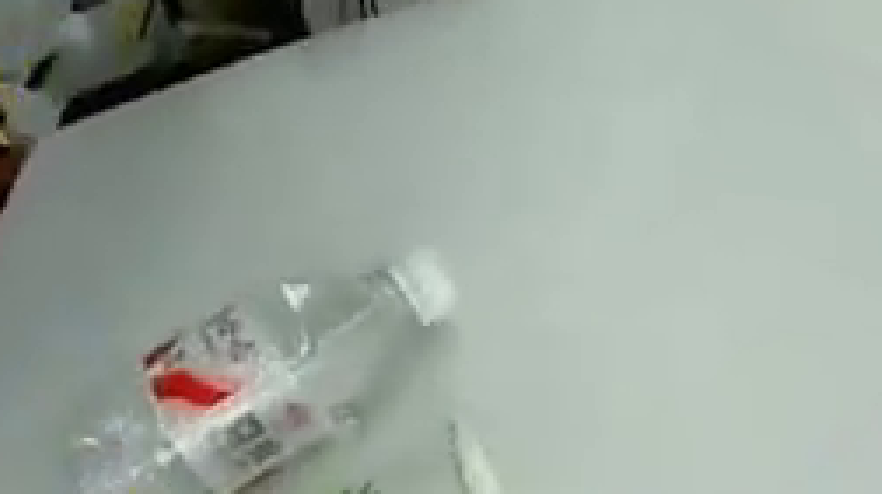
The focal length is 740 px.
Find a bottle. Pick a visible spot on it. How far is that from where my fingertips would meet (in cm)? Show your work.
Where the fingertips would meet: at (432, 488), depth ≈ 12.8 cm
Bottle: at (274, 373), depth ≈ 24.0 cm
Ahead = object depth - fingertip depth = 24.0 - 12.8 = 11.2 cm
Right of the fingertips ≈ -4.3 cm
Down from the fingertips ≈ 0.7 cm
Total distance = sqrt(ahead^2 + right^2 + down^2) = sqrt(11.2^2 + (-4.3)^2 + 0.7^2) = 12.0 cm
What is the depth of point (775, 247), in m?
0.268
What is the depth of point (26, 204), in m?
0.482
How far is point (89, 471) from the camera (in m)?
0.241
